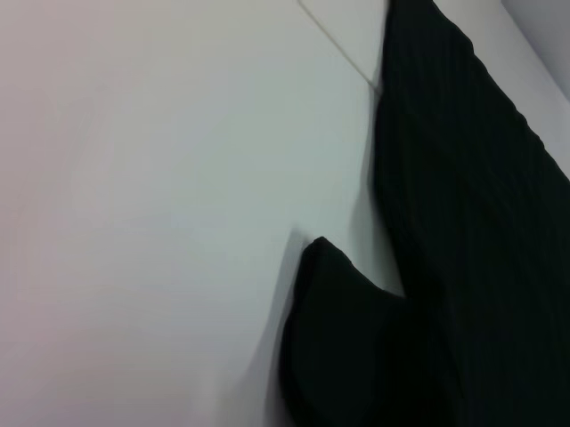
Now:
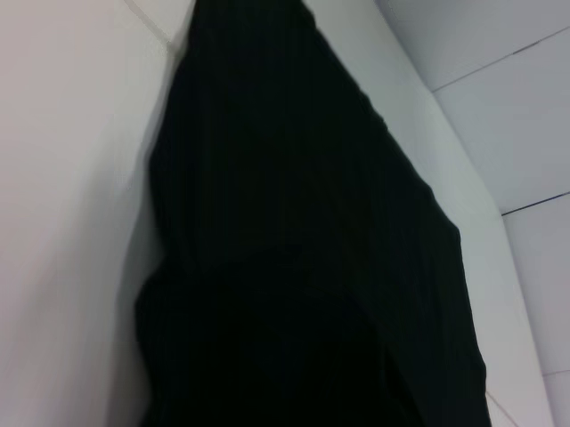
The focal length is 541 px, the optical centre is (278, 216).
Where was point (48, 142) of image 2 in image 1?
[309, 165]
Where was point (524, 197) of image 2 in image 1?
out of view
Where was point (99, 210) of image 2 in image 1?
[346, 219]
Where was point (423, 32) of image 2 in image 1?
[567, 49]
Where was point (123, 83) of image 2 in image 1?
[345, 115]
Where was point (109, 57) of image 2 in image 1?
[333, 94]
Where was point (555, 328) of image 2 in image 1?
out of view
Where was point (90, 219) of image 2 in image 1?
[341, 226]
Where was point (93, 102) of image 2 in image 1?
[330, 132]
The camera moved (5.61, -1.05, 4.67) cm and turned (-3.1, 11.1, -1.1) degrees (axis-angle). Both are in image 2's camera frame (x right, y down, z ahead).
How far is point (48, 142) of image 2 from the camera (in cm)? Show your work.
Match in image 1: (309, 165)
Lens distortion: small
With the camera's turn undone = (309, 165) rotated by (3.1, -11.1, 1.1) degrees = (205, 134)
Shift in x = 205 - 48 = 157 px
Pixels from centre = 205 - 278 = -73 px
Depth = (focal length · move right - pixels from centre · move ahead) / shift = (541 · 5.61 - (-73) · 4.67) / 157 = (3035.01 - (-340.91)) / 157 = 3375.92 / 157 = 21.5 cm
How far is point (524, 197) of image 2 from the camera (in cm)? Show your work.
Match in image 1: out of view, so can't triangulate
Depth ≈ 110.1 cm
